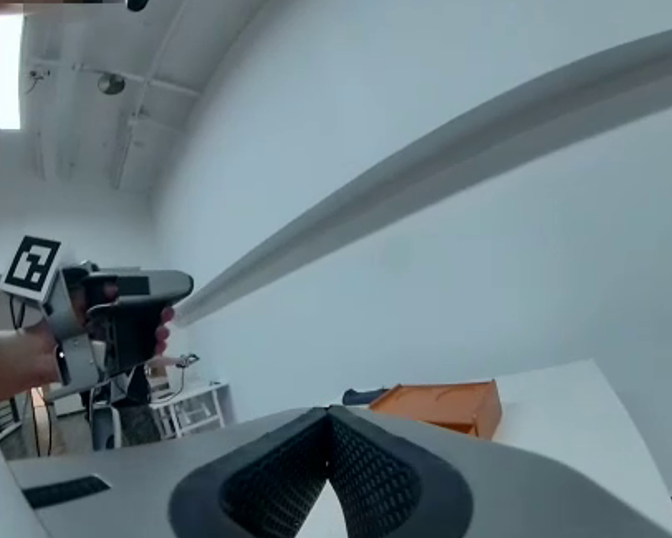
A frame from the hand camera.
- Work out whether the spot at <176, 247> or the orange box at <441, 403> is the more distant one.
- The spot at <176, 247>.
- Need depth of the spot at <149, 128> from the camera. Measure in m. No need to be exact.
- About 1.9 m.
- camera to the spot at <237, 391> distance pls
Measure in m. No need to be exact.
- About 1.7 m.
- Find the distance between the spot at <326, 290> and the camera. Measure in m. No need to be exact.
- About 1.1 m.
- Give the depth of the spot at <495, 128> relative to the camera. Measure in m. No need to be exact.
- About 0.7 m.
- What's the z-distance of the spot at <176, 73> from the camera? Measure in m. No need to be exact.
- About 1.5 m.
